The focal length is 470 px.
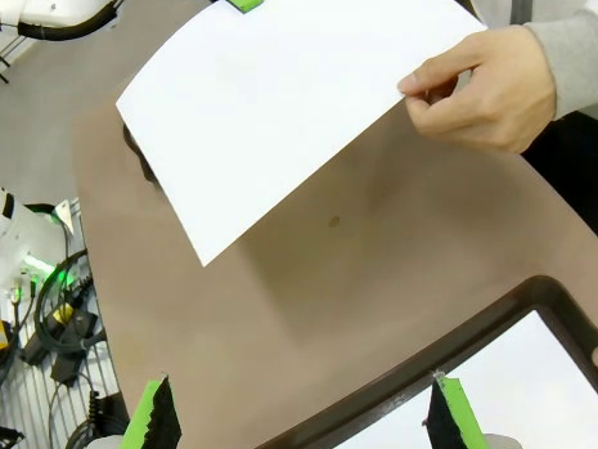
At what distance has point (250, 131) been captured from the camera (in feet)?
1.220

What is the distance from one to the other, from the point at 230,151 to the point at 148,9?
3.173 m

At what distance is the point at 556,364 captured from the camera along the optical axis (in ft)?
1.315

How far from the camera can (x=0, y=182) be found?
2.596 meters

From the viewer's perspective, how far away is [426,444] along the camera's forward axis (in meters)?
0.410

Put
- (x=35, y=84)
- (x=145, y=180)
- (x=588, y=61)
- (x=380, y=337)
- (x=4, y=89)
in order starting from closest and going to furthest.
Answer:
(x=588, y=61)
(x=380, y=337)
(x=145, y=180)
(x=35, y=84)
(x=4, y=89)

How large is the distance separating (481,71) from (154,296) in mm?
503

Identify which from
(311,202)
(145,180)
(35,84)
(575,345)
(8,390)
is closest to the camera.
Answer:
(575,345)

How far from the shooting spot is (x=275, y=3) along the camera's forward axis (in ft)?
1.325

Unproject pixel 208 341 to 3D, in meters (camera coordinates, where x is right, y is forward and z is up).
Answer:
(-0.112, 0.556, -0.145)

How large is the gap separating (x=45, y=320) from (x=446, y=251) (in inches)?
29.82

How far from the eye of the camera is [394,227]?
21.46 inches

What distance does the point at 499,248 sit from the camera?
1.598ft

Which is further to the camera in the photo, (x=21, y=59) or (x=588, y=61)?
(x=21, y=59)

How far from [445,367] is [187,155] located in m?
0.324

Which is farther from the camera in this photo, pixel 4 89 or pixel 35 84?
pixel 4 89

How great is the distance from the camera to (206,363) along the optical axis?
21.36 inches

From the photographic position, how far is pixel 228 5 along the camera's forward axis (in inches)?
16.45

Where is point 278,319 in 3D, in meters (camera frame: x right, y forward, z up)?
(-0.024, 0.539, -0.112)

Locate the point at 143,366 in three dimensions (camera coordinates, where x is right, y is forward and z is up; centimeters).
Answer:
(-20.7, 57.1, -18.6)

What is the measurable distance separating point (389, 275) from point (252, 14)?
1.036ft

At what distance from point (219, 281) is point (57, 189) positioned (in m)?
2.096

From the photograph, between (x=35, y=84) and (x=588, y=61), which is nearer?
(x=588, y=61)
